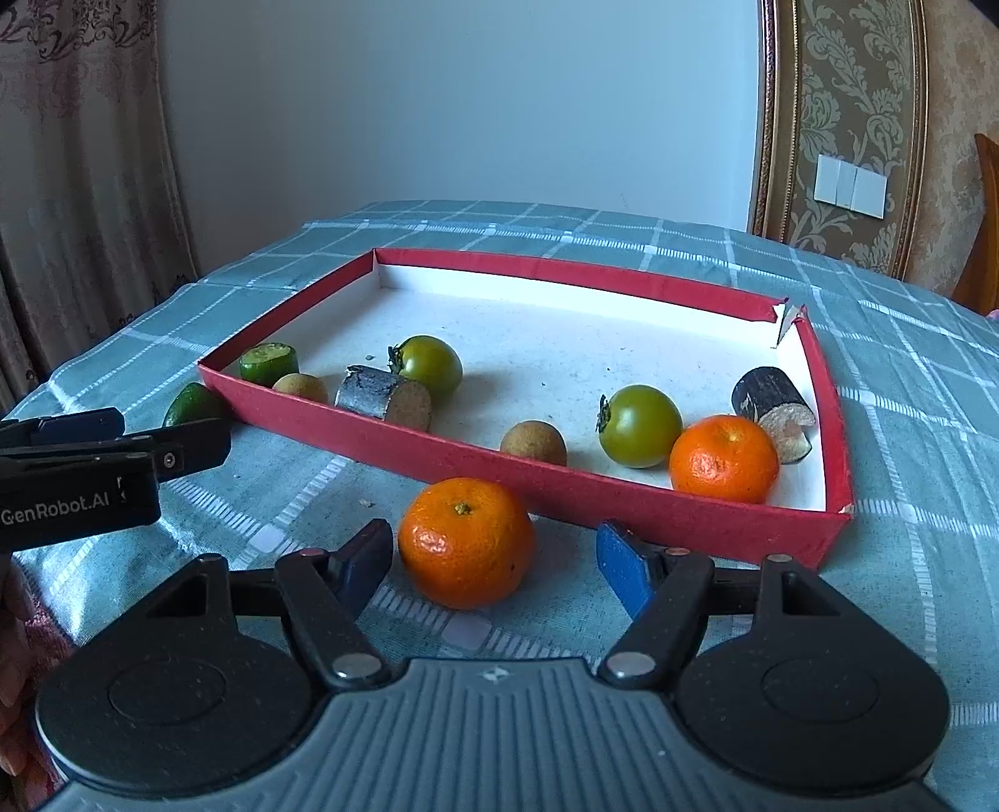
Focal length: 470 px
How wide is the orange at (466, 534) where the fingers would close on it, in inches? Digits only.
1.6
How far away does the orange at (466, 534) sit from the point where this was shot, in inches? Digits only.
5.3
Quick one: depth of the green tomato at (640, 424), in inches? Digits only.
7.1
Estimate how far from the lens the green fruit at (265, 365) is. Give it in inches. Digits only.
8.6
